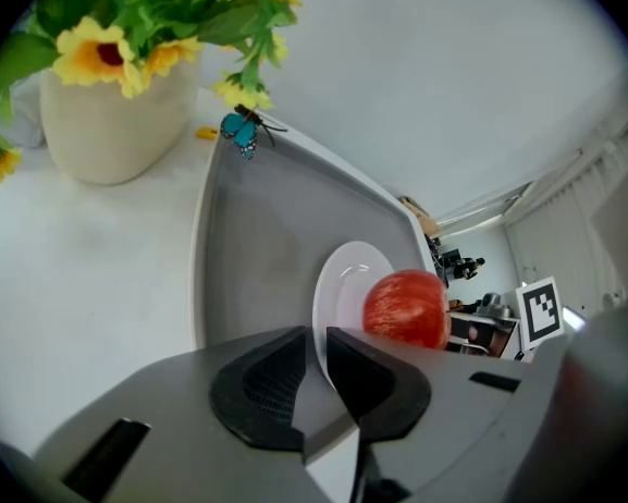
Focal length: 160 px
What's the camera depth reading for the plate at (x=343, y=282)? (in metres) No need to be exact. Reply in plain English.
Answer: The picture puts the plate at (x=343, y=282) at a depth of 0.14 meters.
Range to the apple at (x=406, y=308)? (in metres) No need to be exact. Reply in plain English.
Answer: The distance from the camera to the apple at (x=406, y=308) comes out to 0.11 meters.
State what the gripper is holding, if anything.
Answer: The gripper does not appear to be holding anything between its black fingertips.
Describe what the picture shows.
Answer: A gripper with black fingertips reaches over a grey tray holding a white plate and a red apple, with a blue butterfly ornament on the tray's edge and a pot of yellow flowers beside it.
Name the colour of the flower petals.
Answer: Yellow
